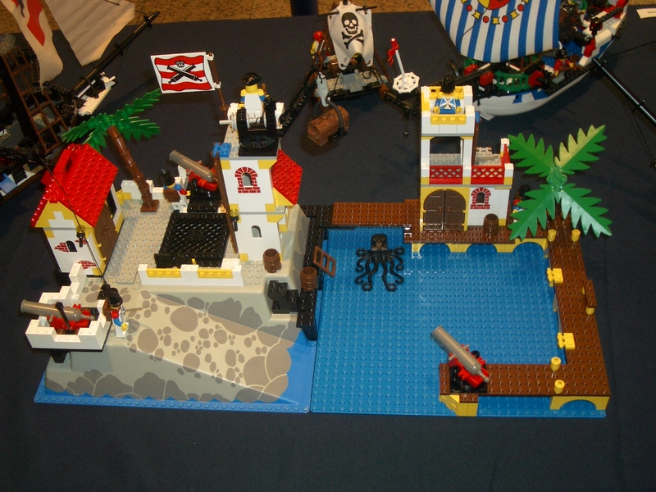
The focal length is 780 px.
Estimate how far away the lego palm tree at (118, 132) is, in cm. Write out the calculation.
Endpoints: (148, 92), (148, 212)
Real size ≈ 11.8 cm
Size in pixels = 212 − 92 = 120 px
Distance from the camera = focal length × real size / size in pixels = 780 × 11.8 / 120 = 76.7 cm
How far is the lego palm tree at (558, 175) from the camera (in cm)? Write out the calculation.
Endpoints: (598, 127), (598, 237)
Real size ≈ 10.5 cm
Size in pixels = 237 − 127 = 110 px
Distance from the camera = focal length × real size / size in pixels = 780 × 10.5 / 110 = 74.5 cm
